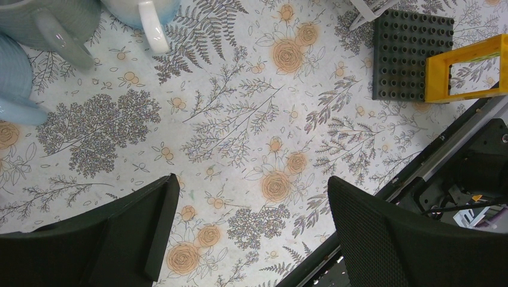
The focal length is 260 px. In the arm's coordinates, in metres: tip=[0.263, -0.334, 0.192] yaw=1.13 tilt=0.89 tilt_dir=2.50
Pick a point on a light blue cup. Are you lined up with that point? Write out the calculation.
Light blue cup: at (20, 110)
Spot straight below the gripper: (219, 159)
Error right in the image ≈ -0.178 m
Error up in the image ≈ 0.047 m
Image right, in the arm's axes = (cos(yaw), sin(yaw)) = (cos(1.13), sin(1.13)) = (0.427, 0.904)
Image up, in the arm's axes = (-sin(yaw), cos(yaw)) = (-0.904, 0.427)
Move = error right × image right + error up × image up = -0.178 × (0.427, 0.904) + 0.047 × (-0.904, 0.427) = (-0.118, -0.141) m
Target = tip + move = (0.263, -0.334) + (-0.118, -0.141) = (0.145, -0.475) m
Length of the move = √((-0.118)² + (-0.141)²) = 0.184 m
Lined up (within 0.02 m)? 0.184 ≥ 0.02, so no
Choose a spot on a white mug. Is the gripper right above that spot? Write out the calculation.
White mug: at (143, 14)
Spot straight below the gripper: (219, 159)
Error right in the image ≈ -0.075 m
Error up in the image ≈ 0.134 m
Image right, in the arm's axes = (cos(yaw), sin(yaw)) = (cos(1.13), sin(1.13)) = (0.427, 0.904)
Image up, in the arm's axes = (-sin(yaw), cos(yaw)) = (-0.904, 0.427)
Move = error right × image right + error up × image up = -0.075 × (0.427, 0.904) + 0.134 × (-0.904, 0.427) = (-0.153, -0.011) m
Target = tip + move = (0.263, -0.334) + (-0.153, -0.011) = (0.110, -0.345) m
Length of the move = √((-0.153)² + (-0.011)²) = 0.153 m
Lined up (within 0.02 m)? 0.153 ≥ 0.02, so no
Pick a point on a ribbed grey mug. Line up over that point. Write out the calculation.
Ribbed grey mug: at (51, 25)
Spot straight below the gripper: (219, 159)
Error right in the image ≈ -0.147 m
Error up in the image ≈ 0.117 m
Image right, in the arm's axes = (cos(yaw), sin(yaw)) = (cos(1.13), sin(1.13)) = (0.427, 0.904)
Image up, in the arm's axes = (-sin(yaw), cos(yaw)) = (-0.904, 0.427)
Move = error right × image right + error up × image up = -0.147 × (0.427, 0.904) + 0.117 × (-0.904, 0.427) = (-0.169, -0.083) m
Target = tip + move = (0.263, -0.334) + (-0.169, -0.083) = (0.094, -0.417) m
Length of the move = √((-0.169)² + (-0.083)²) = 0.188 m
Lined up already (within 0.02 m)? 0.188 ≥ 0.02, so no
